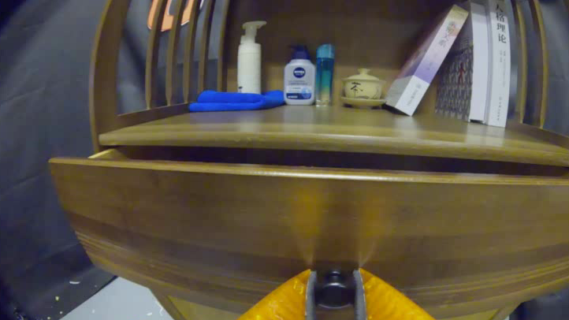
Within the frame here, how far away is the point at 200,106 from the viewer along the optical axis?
40.5 cm

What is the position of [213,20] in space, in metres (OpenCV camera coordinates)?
(-0.179, -0.359, 0.472)

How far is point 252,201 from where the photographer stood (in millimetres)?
138

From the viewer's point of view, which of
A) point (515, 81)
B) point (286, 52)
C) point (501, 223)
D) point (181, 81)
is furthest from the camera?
point (286, 52)

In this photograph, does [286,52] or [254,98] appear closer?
[254,98]

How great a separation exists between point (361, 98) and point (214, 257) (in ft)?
1.24

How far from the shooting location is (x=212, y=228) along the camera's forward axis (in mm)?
153

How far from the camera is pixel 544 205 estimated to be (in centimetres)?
9.5

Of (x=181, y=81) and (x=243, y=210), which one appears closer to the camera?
(x=243, y=210)

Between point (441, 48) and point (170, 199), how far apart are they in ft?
1.32

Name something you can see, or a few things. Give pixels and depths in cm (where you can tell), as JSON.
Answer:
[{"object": "knob", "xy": [335, 287], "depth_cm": 12.0}, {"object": "drawer", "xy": [336, 221], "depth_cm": 13.0}, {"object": "desk", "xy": [336, 132]}]

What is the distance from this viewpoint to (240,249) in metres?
0.15

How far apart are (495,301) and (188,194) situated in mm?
260

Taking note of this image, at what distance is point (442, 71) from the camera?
1.319ft

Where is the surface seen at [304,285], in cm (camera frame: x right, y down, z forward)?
(0.8, 8.0, 12.5)

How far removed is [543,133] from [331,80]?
395 mm

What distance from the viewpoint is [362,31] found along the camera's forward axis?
0.45 meters

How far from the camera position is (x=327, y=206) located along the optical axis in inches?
5.05
